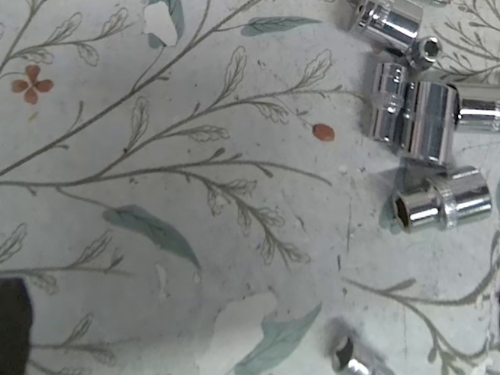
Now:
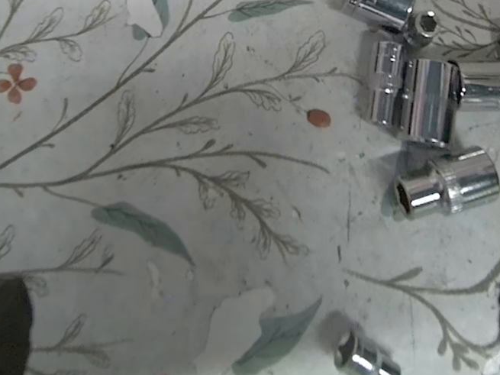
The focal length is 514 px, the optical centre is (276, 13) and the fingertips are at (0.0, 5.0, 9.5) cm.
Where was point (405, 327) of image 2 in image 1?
[399, 335]
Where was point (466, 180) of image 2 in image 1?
[462, 197]
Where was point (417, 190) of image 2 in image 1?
[416, 205]
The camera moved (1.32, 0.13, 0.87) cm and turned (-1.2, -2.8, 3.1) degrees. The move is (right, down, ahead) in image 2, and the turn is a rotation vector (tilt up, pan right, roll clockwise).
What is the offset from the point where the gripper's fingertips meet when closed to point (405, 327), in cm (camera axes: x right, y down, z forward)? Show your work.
Match in image 1: (399, 335)
Lens distortion: small
With the camera's turn undone = (399, 335) rotated by (1.2, 2.8, -3.1) degrees = (441, 317)
Shift in x = 441 - 405 = 36 px
Pixels from centre = 441 - 276 = 165 px
Depth = (focal length * move right - pixels from centre * move ahead) / shift = (514 * 1.32 - 165 * 0.87) / 36 = (678.48 - 143.55) / 36 = 534.93 / 36 = 14.9 cm
Right of the camera ~ 3.8 cm
Down from the camera ~ 8.6 cm
From the fingertips = (right, down, depth) - fingertips = (3.8, 8.6, 14.9) - (0.0, 5.0, 9.5) = (3.8, 3.6, 5.4) cm
Between the fingers? no
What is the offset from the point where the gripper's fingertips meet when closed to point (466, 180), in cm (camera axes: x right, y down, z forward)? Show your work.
Match in image 1: (462, 197)
Lens distortion: small
With the camera's turn undone = (462, 197) rotated by (1.2, 2.8, -3.1) degrees = (499, 177)
Shift in x = 499 - 466 = 33 px
Pixels from centre = 499 - 276 = 223 px
Depth = (focal length * move right - pixels from centre * move ahead) / shift = (514 * 1.32 - 223 * 0.87) / 33 = (678.48 - 194.01) / 33 = 484.47 / 33 = 14.7 cm
Right of the camera ~ 5.5 cm
Down from the camera ~ 4.5 cm
From the fingertips = (right, down, depth) - fingertips = (5.5, 4.5, 14.7) - (0.0, 5.0, 9.5) = (5.5, -0.5, 5.2) cm
Between the fingers? no
